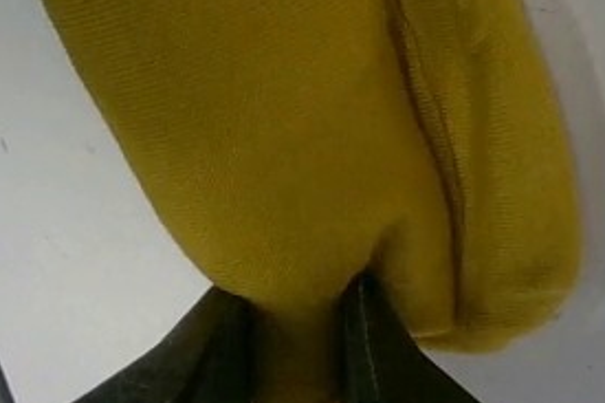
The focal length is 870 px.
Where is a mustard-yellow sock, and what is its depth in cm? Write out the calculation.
Location: (300, 40)
Edges: (157, 209), (530, 24)
Size in the image = √((530 - 157)² + (209 - 24)²) = 416 px
Actual size ≈ 6.0 cm
Distance = focal length × actual size / size in the image = 870 × 6.0 / 416 = 12.5 cm
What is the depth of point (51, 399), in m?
0.235
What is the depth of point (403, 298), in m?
0.138
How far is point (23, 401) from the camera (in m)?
0.243
